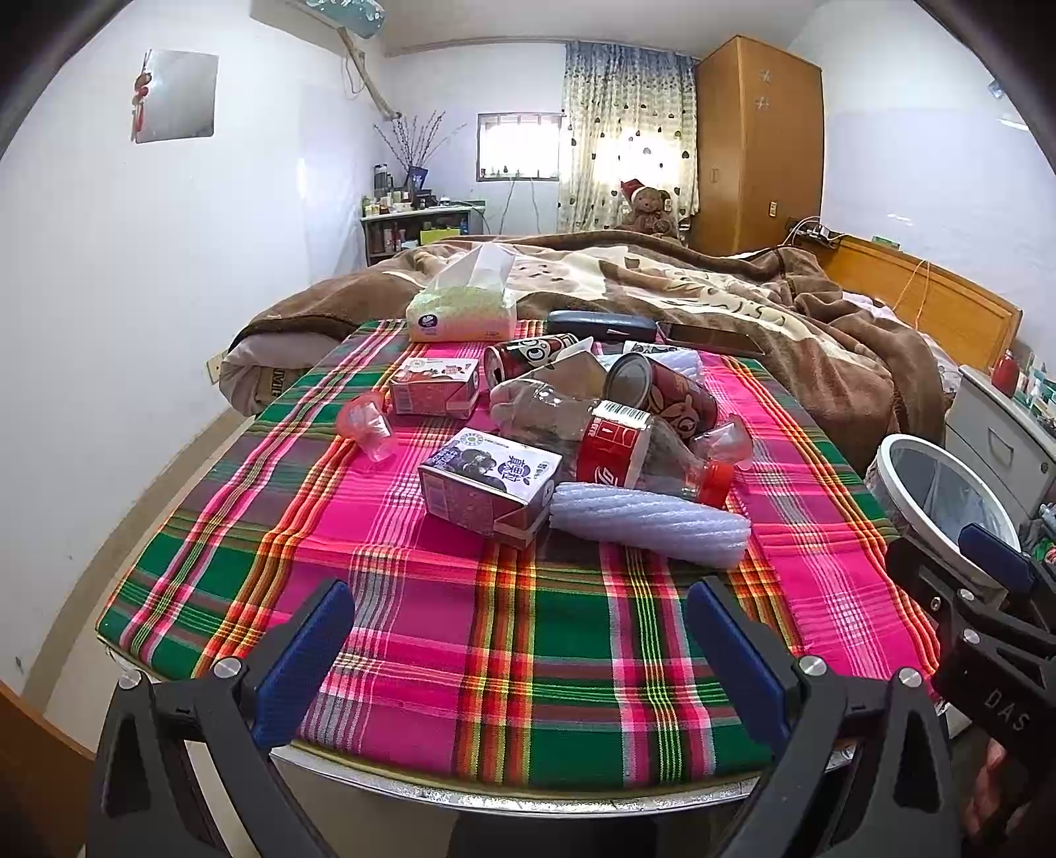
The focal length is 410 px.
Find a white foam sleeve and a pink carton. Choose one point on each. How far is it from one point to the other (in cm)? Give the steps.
White foam sleeve: pixel (651, 525), depth ≈ 20.8 cm
Pink carton: pixel (433, 387), depth ≈ 32.8 cm
Difference in the image plane ≈ 17.2 cm
Depth difference = 32.8 - 20.8 = 12.0 cm
Straight-line distance = √(difference in the image plane² + depth difference²) = √(17.2² + 12.0²) = 21.0 cm
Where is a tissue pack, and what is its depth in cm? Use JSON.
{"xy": [462, 304], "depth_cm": 47.5}
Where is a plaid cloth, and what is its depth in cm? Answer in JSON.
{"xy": [462, 614], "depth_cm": 18.8}
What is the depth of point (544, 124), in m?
1.99
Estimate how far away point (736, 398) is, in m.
0.39
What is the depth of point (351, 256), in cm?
201.7
